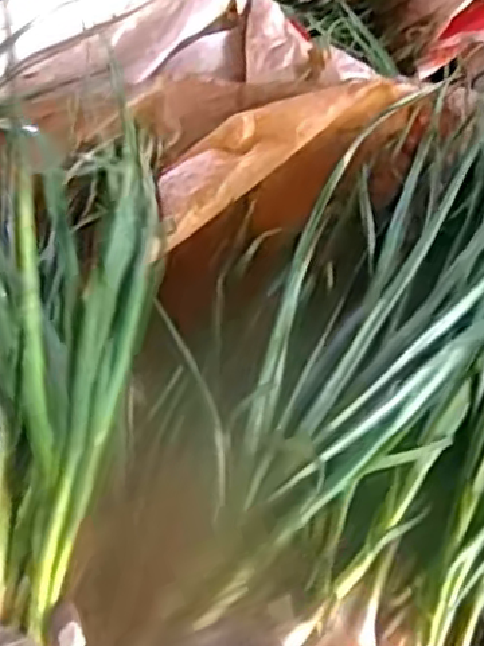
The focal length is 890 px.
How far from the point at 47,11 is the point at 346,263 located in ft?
1.259

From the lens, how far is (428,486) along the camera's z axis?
550 millimetres

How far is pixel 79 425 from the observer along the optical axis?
1.429ft

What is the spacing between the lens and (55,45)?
797 millimetres

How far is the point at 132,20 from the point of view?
83.1cm

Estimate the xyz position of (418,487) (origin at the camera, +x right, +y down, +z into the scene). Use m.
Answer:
(0.104, 0.095, 0.539)

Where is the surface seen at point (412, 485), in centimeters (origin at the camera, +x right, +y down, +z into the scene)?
(10.0, 9.4, 53.9)

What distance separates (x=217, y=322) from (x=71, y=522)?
0.231 meters

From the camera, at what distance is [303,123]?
668 mm

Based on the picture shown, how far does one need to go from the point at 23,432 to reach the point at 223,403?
0.561 feet

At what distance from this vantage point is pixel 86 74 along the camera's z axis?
78.3 cm

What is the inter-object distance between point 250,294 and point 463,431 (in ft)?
0.559

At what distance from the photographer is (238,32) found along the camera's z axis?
0.856 meters

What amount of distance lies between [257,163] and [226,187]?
1.19 inches

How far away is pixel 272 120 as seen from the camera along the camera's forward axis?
26.13 inches

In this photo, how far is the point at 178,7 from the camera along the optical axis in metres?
0.850

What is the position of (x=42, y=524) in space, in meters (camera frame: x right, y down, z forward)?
(-0.088, 0.087, 0.410)
